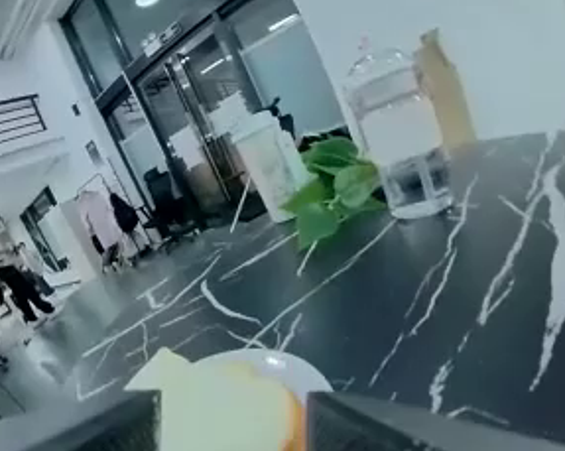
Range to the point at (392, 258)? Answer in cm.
27.5
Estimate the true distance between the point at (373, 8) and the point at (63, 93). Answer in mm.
4523
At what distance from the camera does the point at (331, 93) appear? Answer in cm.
321.5
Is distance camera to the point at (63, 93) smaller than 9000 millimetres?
Yes.
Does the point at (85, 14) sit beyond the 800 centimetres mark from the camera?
No.
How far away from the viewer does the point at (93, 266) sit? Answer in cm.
422.0
